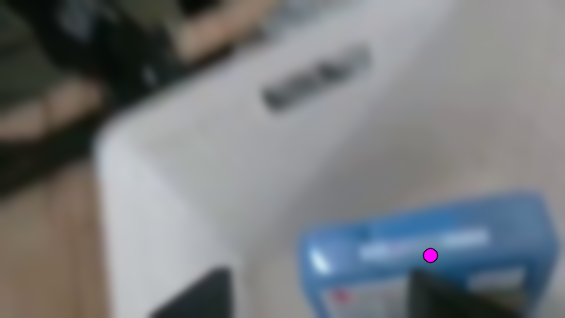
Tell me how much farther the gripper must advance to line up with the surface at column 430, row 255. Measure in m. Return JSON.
{"value_m": 0.142}
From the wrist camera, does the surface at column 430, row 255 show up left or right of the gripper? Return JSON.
{"value": "right"}
